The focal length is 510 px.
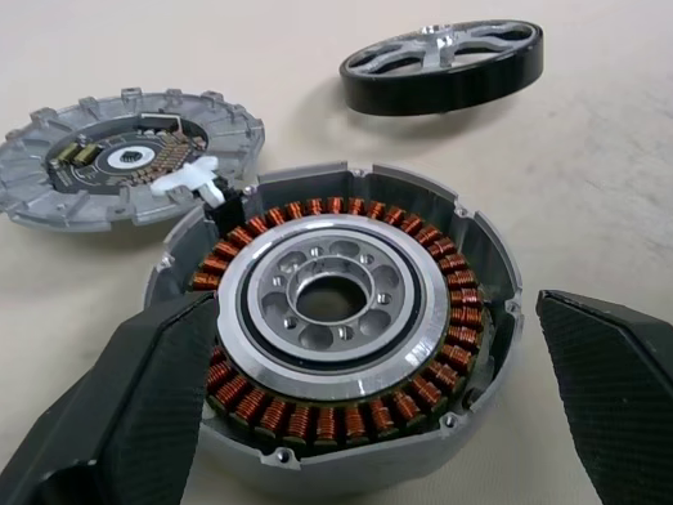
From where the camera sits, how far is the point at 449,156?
199 mm

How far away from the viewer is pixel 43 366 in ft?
0.453

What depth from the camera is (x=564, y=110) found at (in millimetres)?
218

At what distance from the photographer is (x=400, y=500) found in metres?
0.112

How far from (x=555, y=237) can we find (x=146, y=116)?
0.152 m

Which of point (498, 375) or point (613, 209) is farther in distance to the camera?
point (613, 209)

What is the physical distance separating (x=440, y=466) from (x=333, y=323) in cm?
4.1

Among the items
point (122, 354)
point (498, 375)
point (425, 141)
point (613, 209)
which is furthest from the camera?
point (425, 141)

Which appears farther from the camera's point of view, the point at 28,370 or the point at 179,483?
the point at 28,370

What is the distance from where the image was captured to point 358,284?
0.427 ft

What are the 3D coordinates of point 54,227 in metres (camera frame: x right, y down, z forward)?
(-0.075, -0.007, 0.135)

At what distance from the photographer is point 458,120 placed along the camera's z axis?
0.708ft

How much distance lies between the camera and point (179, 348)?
8.2cm

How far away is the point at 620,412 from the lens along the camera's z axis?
0.074 metres

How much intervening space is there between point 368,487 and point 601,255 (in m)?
0.105

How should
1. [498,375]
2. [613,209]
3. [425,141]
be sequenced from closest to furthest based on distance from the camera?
[498,375]
[613,209]
[425,141]

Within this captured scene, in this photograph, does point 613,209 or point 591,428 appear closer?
point 591,428

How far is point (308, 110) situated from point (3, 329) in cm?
14.4

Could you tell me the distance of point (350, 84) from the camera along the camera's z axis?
20.2 centimetres

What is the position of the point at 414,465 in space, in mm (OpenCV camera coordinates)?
(16, 44, 104)

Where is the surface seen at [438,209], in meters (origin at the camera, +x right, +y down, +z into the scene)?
(0.029, -0.012, 0.145)

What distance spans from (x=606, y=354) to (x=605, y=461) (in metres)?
0.017
